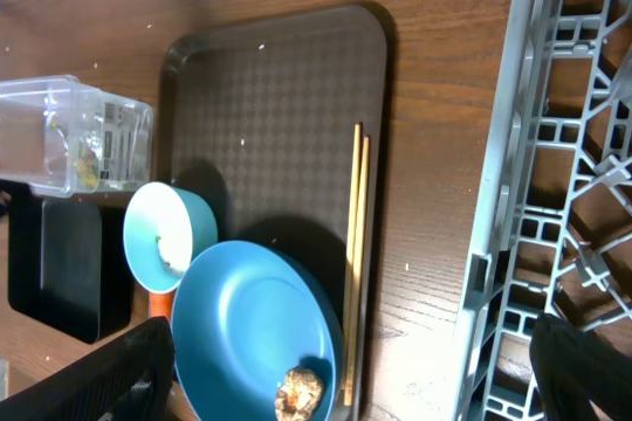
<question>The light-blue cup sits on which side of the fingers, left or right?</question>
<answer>left</answer>
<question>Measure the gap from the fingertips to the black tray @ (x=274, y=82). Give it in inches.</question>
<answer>13 in</answer>
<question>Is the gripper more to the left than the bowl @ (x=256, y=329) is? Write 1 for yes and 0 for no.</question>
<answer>0</answer>
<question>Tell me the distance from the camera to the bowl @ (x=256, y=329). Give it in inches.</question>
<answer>16 in</answer>
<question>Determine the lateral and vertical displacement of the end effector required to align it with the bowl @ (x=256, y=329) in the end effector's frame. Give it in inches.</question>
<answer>4 in to the left, 8 in down</answer>
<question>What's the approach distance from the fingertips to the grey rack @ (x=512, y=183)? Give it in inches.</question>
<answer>5 in</answer>
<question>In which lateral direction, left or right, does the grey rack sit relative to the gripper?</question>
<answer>right</answer>
